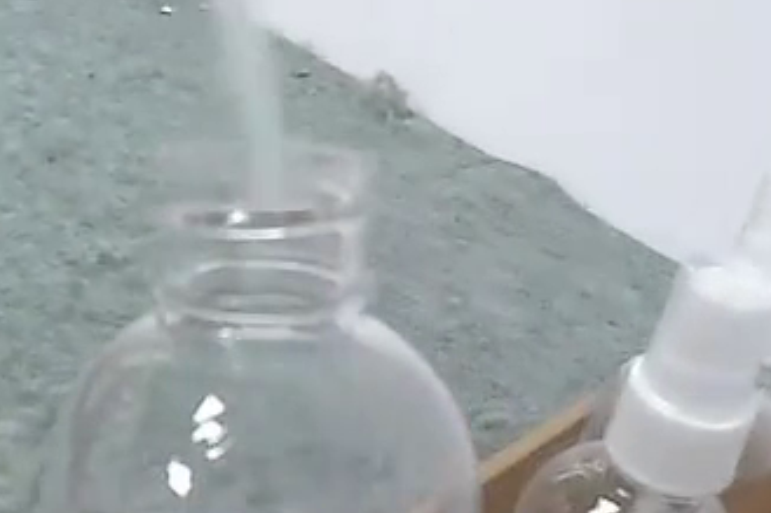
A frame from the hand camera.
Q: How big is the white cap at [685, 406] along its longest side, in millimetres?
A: 45 millimetres.
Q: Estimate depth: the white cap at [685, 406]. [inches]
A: 7.4 inches.
